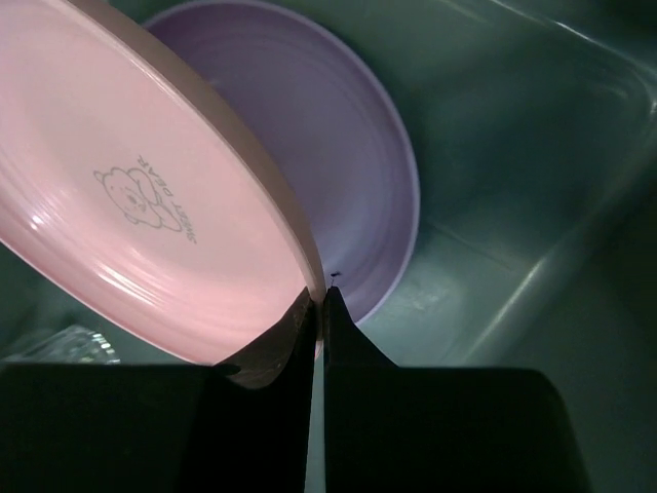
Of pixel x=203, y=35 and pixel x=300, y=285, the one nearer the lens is pixel x=300, y=285.
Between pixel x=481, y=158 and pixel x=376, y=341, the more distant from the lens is pixel x=376, y=341.
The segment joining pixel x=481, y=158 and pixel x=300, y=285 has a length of 126 millimeters.
